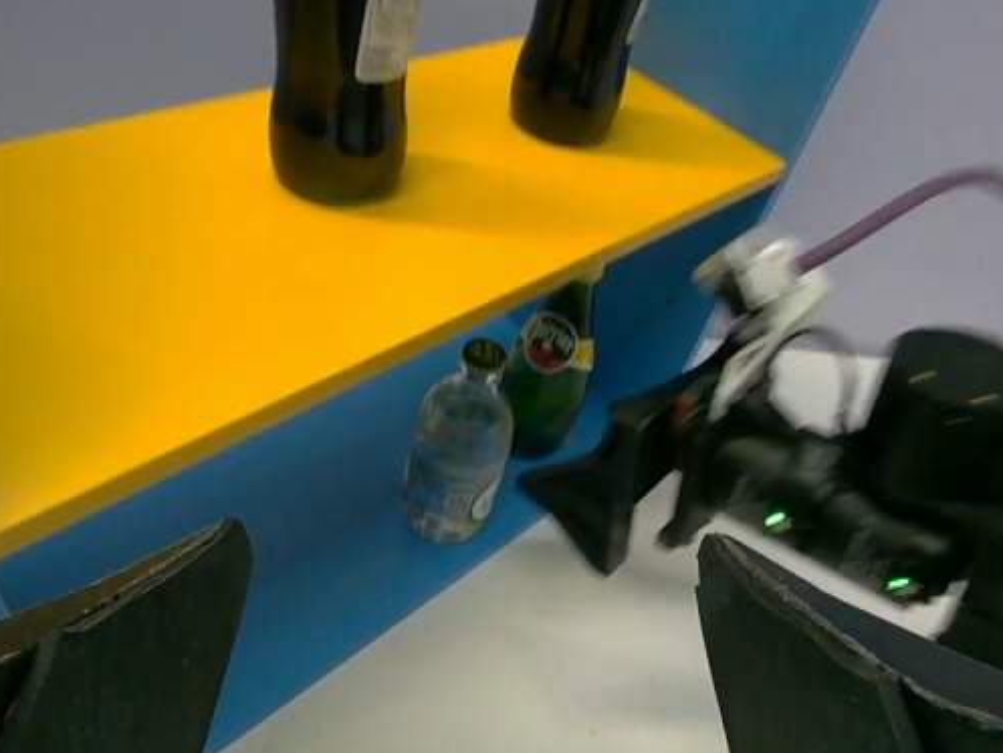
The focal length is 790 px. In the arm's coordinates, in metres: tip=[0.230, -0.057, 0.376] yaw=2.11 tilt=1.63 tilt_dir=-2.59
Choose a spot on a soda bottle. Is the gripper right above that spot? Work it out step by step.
Soda bottle: at (346, 15)
Spot straight below the gripper: (404, 743)
Gap right in the picture ≈ -0.059 m
Gap up in the picture ≈ 0.248 m
Picture right, in the arm's axes = (cos(yaw), sin(yaw)) = (cos(2.11), sin(2.11)) = (-0.513, 0.858)
Picture up, in the arm's axes = (-sin(yaw), cos(yaw)) = (-0.858, -0.513)
Move = gap right · picture right + gap up · picture up = -0.059 · (-0.513, 0.858) + 0.248 · (-0.858, -0.513) = (-0.183, -0.178) m
New position = tip + move = (0.230, -0.057) + (-0.183, -0.178) = (0.047, -0.235) m
Length of the move = √((-0.183)² + (-0.178)²) = 0.255 m
Lined up (within 0.02 m)? 0.255 ≥ 0.02, so no
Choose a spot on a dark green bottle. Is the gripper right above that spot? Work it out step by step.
Dark green bottle: at (551, 362)
Spot straight below the gripper: (404, 743)
Gap right in the picture ≈ 0.094 m
Gap up in the picture ≈ 0.352 m
Picture right, in the arm's axes = (cos(yaw), sin(yaw)) = (cos(2.11), sin(2.11)) = (-0.513, 0.858)
Picture up, in the arm's axes = (-sin(yaw), cos(yaw)) = (-0.858, -0.513)
Move = gap right · picture right + gap up · picture up = 0.094 · (-0.513, 0.858) + 0.352 · (-0.858, -0.513) = (-0.350, -0.100) m
New position = tip + move = (0.230, -0.057) + (-0.350, -0.100) = (-0.120, -0.157) m
Length of the move = √((-0.350)² + (-0.100)²) = 0.364 m
Lined up (within 0.02 m)? 0.364 ≥ 0.02, so no
